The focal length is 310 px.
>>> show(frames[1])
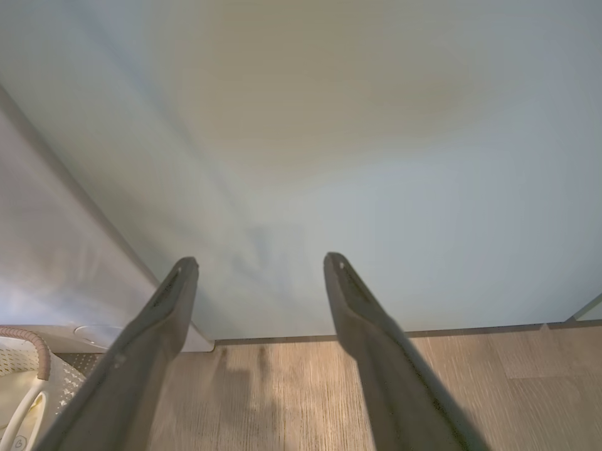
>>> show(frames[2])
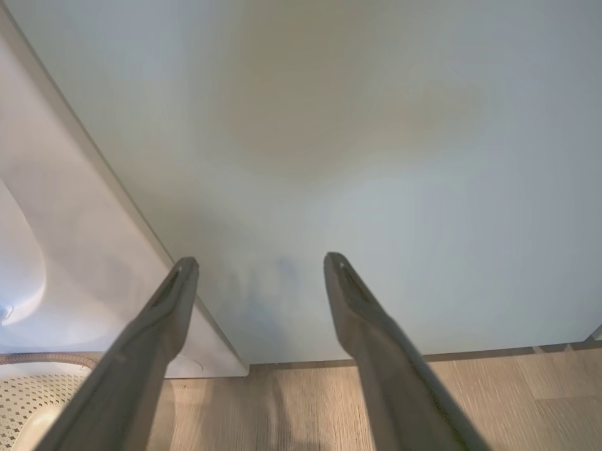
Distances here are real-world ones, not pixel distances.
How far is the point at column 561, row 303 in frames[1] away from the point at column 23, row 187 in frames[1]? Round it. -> about 48 cm
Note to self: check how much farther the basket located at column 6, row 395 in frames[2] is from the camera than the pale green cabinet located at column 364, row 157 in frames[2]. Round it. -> about 24 cm
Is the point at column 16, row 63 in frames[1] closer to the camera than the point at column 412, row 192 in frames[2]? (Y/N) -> Y
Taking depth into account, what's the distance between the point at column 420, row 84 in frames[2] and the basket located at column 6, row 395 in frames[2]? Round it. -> about 70 cm
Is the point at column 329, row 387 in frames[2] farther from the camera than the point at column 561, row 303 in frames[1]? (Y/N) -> Y
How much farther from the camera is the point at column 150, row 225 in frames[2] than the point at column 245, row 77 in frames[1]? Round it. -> 9 cm
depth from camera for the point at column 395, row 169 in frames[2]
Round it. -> about 20 cm
